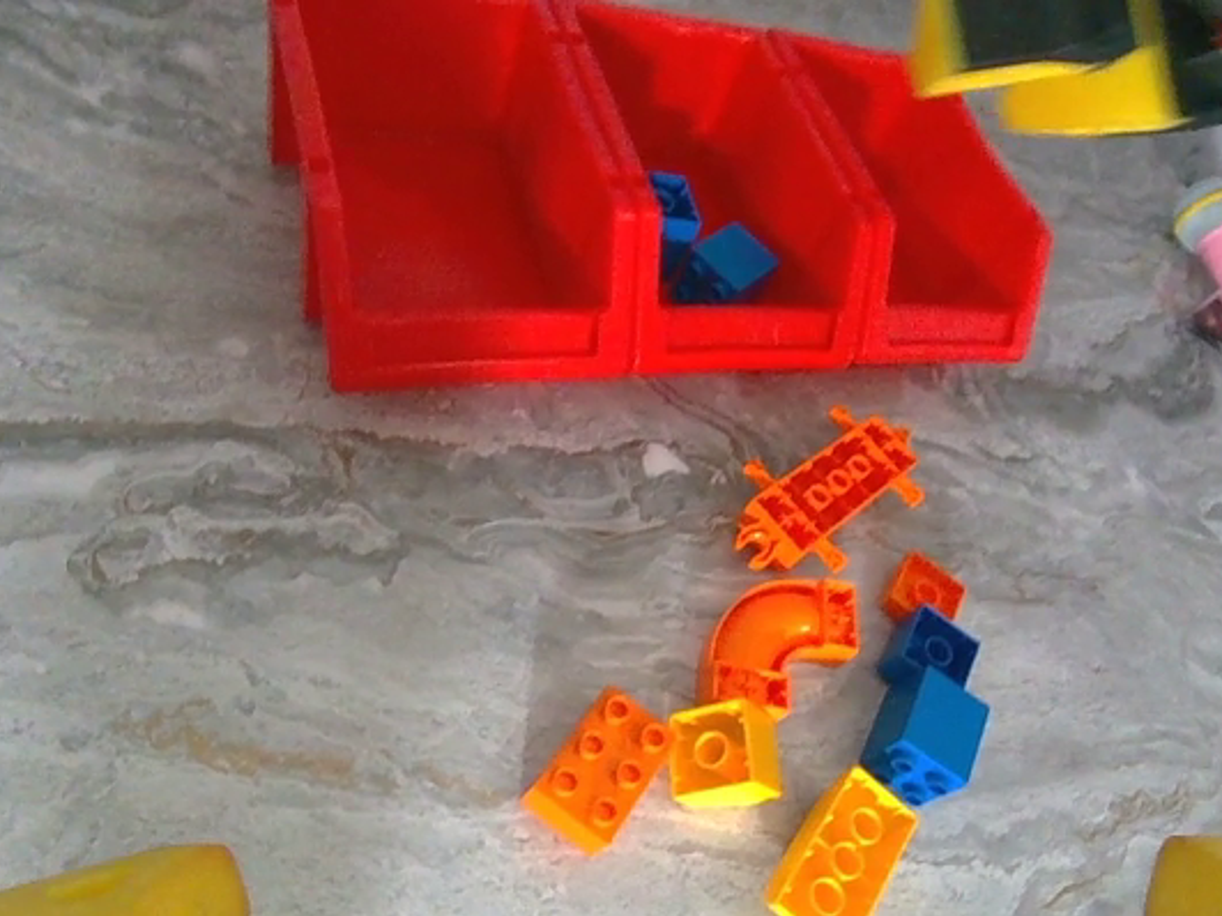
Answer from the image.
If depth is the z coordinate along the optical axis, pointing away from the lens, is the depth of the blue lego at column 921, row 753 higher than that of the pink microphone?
no
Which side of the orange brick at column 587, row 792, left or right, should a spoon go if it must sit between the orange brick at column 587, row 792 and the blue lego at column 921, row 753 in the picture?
right
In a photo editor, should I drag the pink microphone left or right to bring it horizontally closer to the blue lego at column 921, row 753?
left
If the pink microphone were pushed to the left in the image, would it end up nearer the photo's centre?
yes
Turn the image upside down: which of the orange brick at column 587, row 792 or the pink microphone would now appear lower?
the pink microphone
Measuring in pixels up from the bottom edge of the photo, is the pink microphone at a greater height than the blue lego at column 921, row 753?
yes
